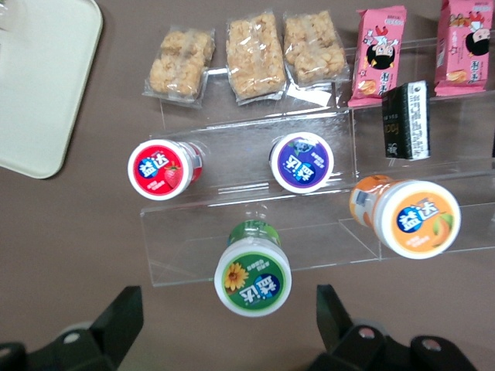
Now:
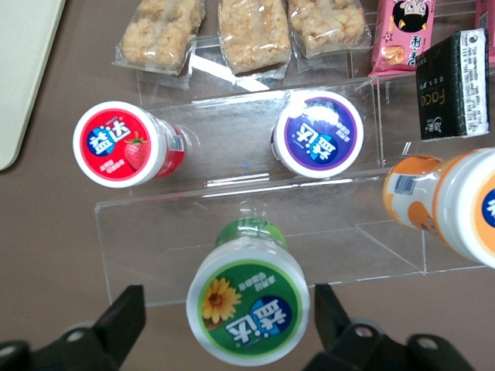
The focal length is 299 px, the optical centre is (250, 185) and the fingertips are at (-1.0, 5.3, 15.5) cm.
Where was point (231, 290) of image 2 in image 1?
[242, 270]
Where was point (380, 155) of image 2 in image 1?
[354, 169]
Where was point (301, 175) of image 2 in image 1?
[289, 191]
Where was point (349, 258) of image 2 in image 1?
[326, 248]
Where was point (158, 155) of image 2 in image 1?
[188, 176]
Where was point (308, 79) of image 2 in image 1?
[300, 102]
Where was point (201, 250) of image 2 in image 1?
[217, 243]
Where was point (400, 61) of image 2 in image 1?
[372, 92]
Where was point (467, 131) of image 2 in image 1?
[413, 156]
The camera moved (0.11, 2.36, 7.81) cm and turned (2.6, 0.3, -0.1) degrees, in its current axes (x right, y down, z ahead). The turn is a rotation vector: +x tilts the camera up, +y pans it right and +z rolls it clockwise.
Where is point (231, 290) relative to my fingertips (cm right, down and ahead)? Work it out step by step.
Same point in image 1: (242, 270)
Lens distortion: small
With the camera's turn undone = (242, 270) rotated by (-2.6, -0.3, 0.1) degrees = (240, 285)
Disparity in x = 240 − 231 = 9 px, too small to triangulate
Depth by eye ≈ 12.8 cm
Right of the camera = (x − centre x) × depth / focal length = (231 − 250) × 12.8 / 299 = -0.8 cm
Down from the camera = (y − centre y) × depth / focal length = (290 − 185) × 12.8 / 299 = 4.5 cm
Offset = (right, down, depth) − fingertips = (-0.8, 4.5, 12.8) − (-1.0, 5.3, 15.5) = (0.2, -0.8, -2.7) cm
Would the fingertips close on that exact spot? maybe
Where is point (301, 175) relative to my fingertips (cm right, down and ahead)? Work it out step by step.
Same point in image 1: (289, 191)
Lens distortion: small
With the camera's turn undone = (289, 191) rotated by (-2.6, -0.3, 0.1) degrees = (287, 205)
Disparity in y = 205 − 175 = 30 px
Pixels from centre = 205 − 185 = 20 px
Depth = (focal length × move down − pixels from centre × move ahead) / disparity = (299 × 2.36 − 20 × 7.81) / 30 = (705.64 − 156.2) / 30 = 549.44 / 30 = 18.3 cm
Right of the camera = (x − centre x) × depth / focal length = (301 − 250) × 18.3 / 299 = 3.1 cm
Down from the camera = (y − centre y) × depth / focal length = (175 − 185) × 18.3 / 299 = -0.6 cm
Offset = (right, down, depth) − fingertips = (3.1, -0.6, 18.3) − (-1.0, 5.3, 15.5) = (4.1, -5.9, 2.8) cm
Would the fingertips close on that exact spot? no
